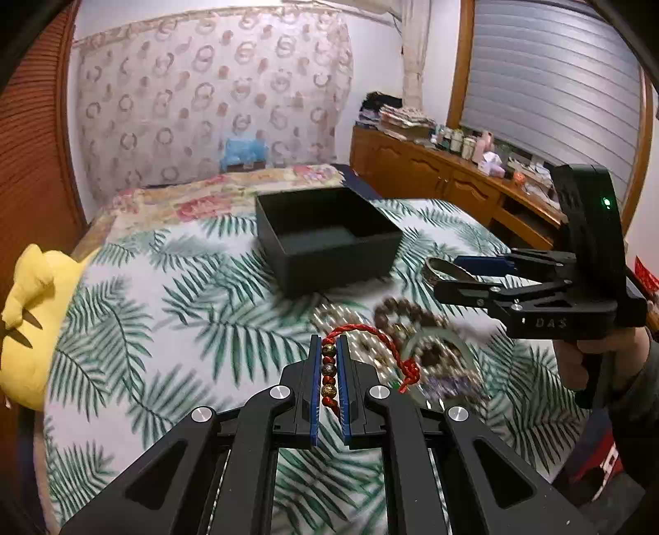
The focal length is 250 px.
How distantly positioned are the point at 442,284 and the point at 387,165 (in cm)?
186.5

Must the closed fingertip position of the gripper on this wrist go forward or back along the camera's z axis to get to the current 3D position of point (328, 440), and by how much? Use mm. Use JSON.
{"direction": "forward", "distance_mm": 19}

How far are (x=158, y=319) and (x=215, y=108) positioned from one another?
6.511 feet

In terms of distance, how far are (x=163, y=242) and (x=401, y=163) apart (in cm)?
172.5

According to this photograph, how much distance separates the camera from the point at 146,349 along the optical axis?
0.177 m

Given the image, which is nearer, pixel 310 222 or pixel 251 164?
pixel 310 222

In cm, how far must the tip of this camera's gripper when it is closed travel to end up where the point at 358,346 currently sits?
7.6

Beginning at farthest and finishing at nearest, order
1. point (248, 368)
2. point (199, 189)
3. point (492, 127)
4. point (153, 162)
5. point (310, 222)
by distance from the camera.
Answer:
1. point (153, 162)
2. point (492, 127)
3. point (199, 189)
4. point (310, 222)
5. point (248, 368)

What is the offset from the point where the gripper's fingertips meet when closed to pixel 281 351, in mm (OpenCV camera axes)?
(-39, 24, 70)

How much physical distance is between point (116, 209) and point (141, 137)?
37.26 inches

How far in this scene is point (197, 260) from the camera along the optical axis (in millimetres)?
273

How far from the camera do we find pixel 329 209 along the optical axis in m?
0.332

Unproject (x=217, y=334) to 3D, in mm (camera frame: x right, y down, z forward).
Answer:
(-98, 48, 204)

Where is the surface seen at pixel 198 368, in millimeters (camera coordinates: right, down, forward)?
(-105, 71, 177)

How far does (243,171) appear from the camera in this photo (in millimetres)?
1690

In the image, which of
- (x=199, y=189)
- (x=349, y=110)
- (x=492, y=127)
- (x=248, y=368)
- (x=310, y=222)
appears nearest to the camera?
(x=248, y=368)

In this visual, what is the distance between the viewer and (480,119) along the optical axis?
4.426 feet

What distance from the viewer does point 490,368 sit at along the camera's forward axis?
0.201 m

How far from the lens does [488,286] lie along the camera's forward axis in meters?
0.149

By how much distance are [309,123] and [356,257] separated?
2.068 m

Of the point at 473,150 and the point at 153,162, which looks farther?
the point at 153,162

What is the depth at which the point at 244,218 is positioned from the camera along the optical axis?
13.77 inches

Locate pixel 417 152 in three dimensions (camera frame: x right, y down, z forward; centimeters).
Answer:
(58.8, -85.7, 147.7)

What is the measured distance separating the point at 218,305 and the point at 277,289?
0.202 ft

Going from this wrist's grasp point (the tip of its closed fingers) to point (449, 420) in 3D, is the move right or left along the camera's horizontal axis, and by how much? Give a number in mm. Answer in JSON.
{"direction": "right", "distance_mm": 35}

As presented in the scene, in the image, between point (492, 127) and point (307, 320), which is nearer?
point (307, 320)

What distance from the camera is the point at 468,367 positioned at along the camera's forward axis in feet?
0.614
